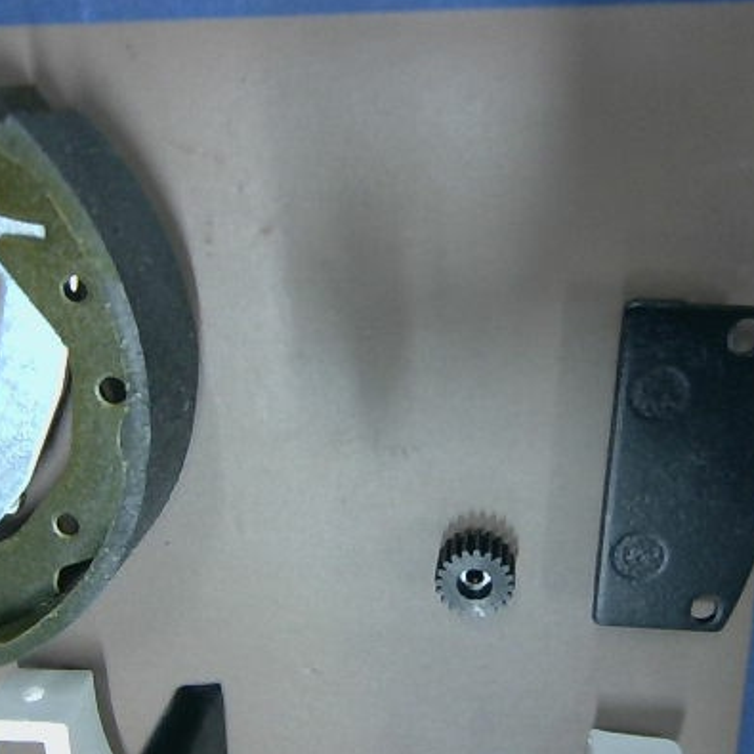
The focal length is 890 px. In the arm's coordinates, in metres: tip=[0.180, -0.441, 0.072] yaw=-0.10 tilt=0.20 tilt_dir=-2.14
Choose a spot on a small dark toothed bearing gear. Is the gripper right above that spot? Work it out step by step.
Small dark toothed bearing gear: pixel (474, 579)
Going straight down, the gripper lands at: (497, 505)
Error right in the picture ≈ -0.006 m
Error up in the picture ≈ -0.021 m
Picture right, in the arm's axes = (cos(yaw), sin(yaw)) = (cos(-0.10), sin(-0.10)) = (0.995, -0.100)
Picture up, in the arm's axes = (-sin(yaw), cos(yaw)) = (0.100, 0.995)
Move = error right · picture right + error up · picture up = -0.006 · (0.995, -0.100) + (-0.021) · (0.100, 0.995) = (-0.008, -0.020) m
New position = tip + move = (0.180, -0.441) + (-0.008, -0.020) = (0.172, -0.461) m
Distance to move = √((-0.008)² + (-0.020)²) = 0.022 m
Lined up (within 0.02 m)? 0.022 ≥ 0.02, so no
